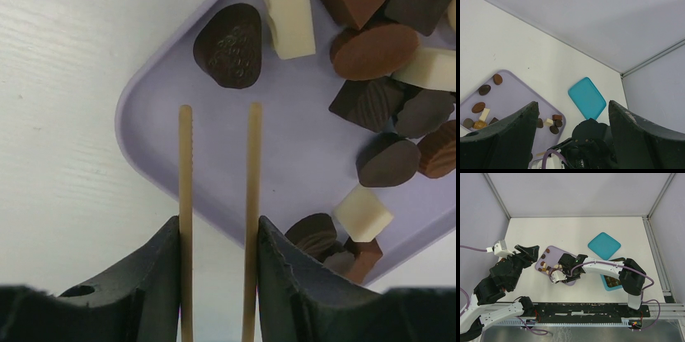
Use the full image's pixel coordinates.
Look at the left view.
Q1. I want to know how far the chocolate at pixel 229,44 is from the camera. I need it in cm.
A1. 14.3 cm

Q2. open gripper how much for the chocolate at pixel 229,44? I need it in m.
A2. 0.029 m

